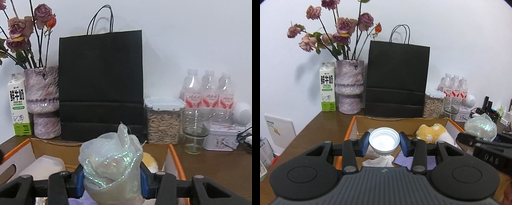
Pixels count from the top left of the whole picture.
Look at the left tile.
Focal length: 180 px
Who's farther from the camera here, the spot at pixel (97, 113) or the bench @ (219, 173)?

spot at pixel (97, 113)

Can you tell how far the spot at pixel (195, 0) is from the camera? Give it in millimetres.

509

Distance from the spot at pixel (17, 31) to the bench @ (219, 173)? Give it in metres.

0.632

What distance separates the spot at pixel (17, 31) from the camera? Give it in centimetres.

38.7

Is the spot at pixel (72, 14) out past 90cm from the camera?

no

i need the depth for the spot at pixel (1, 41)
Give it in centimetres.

47.8

